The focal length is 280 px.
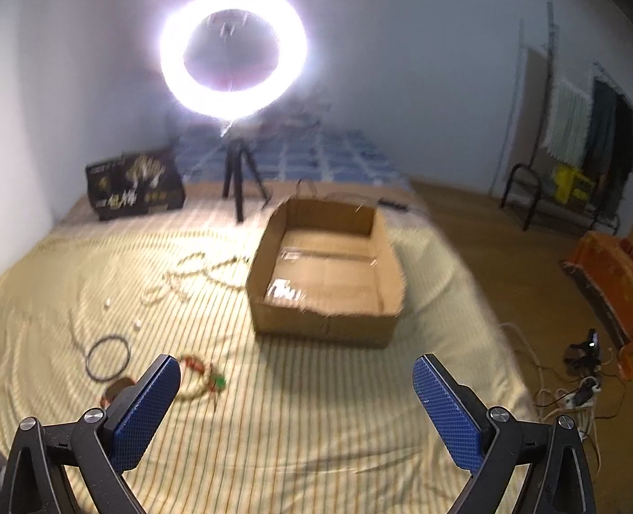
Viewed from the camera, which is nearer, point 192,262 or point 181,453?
point 181,453

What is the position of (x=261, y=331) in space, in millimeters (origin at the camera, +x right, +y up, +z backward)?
(-62, -84, -302)

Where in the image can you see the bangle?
(108,357)

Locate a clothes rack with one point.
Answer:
(572, 126)

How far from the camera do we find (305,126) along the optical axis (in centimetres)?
118.3

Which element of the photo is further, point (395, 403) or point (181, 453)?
point (395, 403)

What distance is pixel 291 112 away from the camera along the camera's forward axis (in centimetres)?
113.0

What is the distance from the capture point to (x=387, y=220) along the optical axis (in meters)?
0.573

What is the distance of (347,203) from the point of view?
477 mm

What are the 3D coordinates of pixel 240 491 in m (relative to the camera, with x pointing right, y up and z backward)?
(-0.062, -0.202, -0.168)

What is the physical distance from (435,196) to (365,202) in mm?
1222

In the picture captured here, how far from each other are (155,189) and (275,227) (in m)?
0.322

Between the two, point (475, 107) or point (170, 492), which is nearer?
point (170, 492)

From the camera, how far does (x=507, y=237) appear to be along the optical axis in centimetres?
131.7

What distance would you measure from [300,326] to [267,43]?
470 millimetres

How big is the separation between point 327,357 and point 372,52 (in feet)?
5.695

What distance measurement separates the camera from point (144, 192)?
0.520 metres

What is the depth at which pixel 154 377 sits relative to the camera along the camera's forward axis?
79 millimetres

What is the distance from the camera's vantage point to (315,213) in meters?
0.489
